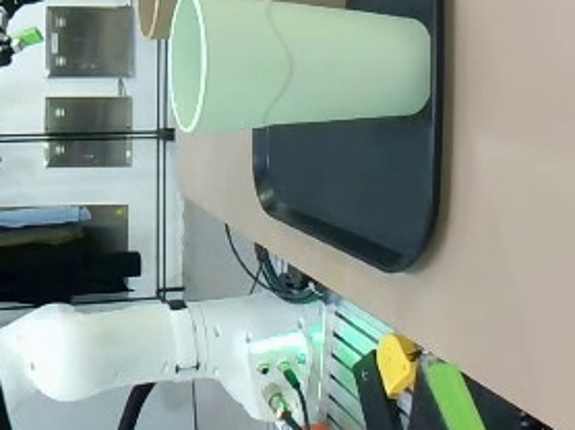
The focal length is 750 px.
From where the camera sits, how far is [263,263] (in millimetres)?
1076

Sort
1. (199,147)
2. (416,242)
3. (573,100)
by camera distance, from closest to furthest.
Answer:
(573,100) → (416,242) → (199,147)

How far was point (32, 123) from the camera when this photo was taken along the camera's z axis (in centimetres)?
400.5

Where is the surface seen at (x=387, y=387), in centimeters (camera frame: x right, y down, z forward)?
(11.3, 19.1, 81.4)

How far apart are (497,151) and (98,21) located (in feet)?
13.193

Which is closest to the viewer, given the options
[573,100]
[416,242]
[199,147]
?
[573,100]

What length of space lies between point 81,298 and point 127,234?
45.8 cm

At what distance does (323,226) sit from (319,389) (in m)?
0.419

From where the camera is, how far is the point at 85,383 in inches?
36.25

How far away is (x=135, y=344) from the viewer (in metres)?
0.946

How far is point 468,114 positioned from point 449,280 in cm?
10.6

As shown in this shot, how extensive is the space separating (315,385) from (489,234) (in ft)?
1.985

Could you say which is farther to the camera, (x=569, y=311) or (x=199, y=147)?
(x=199, y=147)

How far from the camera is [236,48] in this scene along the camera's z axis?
0.413m

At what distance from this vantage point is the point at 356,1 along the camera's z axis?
56.3cm

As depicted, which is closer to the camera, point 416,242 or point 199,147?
point 416,242

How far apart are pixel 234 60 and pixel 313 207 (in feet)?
0.882

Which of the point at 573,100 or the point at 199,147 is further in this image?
the point at 199,147

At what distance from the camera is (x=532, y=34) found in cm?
38.7

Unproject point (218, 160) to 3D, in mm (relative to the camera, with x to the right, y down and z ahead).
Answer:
(-87, -69, 945)

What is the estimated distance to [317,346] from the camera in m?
0.992

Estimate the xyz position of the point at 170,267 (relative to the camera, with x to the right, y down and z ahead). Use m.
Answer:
(-0.679, 0.312, 4.354)

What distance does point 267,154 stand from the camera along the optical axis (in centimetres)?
76.4
